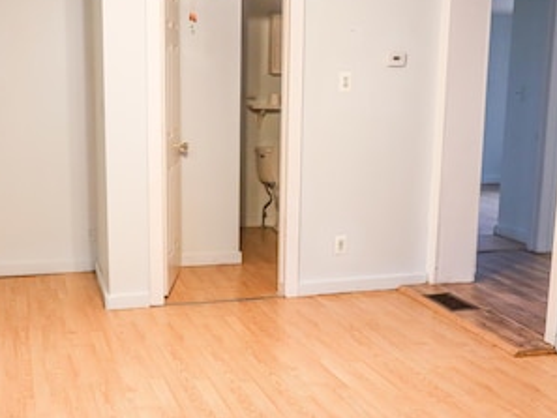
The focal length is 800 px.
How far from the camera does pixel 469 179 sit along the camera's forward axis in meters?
5.27

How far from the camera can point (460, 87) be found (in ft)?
17.0

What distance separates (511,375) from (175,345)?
1.66 m

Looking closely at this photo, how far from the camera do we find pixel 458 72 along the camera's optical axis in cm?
515

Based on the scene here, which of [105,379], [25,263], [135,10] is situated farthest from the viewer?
[25,263]

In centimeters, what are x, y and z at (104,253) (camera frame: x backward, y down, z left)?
(-499, 29, 111)

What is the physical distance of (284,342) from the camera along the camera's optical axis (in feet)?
13.9

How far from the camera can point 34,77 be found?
532cm

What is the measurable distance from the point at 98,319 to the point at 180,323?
49 centimetres

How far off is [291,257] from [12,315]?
1.75 m

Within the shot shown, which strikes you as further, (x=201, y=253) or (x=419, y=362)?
(x=201, y=253)

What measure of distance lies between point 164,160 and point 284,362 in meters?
1.50

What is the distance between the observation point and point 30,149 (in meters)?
5.38

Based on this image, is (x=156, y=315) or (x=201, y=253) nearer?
(x=156, y=315)

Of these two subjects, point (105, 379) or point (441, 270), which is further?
point (441, 270)

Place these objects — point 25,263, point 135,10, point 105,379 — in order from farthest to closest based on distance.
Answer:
point 25,263, point 135,10, point 105,379

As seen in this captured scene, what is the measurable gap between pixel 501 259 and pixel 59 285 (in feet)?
10.9

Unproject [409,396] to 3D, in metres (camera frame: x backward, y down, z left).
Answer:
(-3.53, 0.83, -0.58)

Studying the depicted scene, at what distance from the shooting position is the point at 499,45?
34.1ft

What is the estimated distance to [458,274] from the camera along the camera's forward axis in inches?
212

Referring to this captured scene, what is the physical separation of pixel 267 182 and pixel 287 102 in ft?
7.24

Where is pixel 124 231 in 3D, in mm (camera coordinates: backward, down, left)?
(-4718, 135, 925)

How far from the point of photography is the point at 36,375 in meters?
3.64
